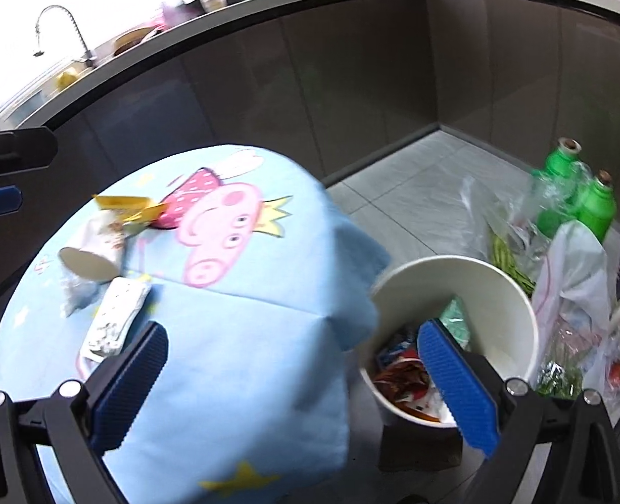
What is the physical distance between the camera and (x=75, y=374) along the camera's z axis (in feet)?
0.758

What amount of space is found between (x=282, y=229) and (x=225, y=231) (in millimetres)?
68

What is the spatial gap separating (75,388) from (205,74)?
3.174 feet

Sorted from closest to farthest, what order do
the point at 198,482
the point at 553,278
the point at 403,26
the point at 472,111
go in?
1. the point at 198,482
2. the point at 553,278
3. the point at 403,26
4. the point at 472,111

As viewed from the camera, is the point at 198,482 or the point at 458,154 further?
the point at 458,154

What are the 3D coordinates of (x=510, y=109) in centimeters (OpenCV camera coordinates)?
(81.7, -55.2, 95.9)

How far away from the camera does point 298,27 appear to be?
0.829 m

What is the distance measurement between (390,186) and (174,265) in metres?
1.057

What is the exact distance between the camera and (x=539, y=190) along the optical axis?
652 mm

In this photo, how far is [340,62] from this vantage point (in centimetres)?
97.7

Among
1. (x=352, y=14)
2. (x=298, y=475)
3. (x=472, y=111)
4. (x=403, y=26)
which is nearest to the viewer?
(x=298, y=475)

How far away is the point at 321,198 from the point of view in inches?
12.67

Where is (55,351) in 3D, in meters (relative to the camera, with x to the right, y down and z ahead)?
(-0.293, 0.122, 0.257)

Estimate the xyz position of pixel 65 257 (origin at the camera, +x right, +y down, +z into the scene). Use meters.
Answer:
(-0.290, 0.011, 0.285)

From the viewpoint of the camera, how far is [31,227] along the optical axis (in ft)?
2.415

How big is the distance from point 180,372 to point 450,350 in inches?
7.96

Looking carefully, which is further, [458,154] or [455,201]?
[458,154]

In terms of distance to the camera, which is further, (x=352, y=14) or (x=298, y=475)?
(x=352, y=14)

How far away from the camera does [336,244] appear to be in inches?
10.98

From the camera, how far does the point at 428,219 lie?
104.6cm

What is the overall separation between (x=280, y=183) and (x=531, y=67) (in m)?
1.086

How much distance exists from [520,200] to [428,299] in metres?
0.684

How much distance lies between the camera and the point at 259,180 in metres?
0.371
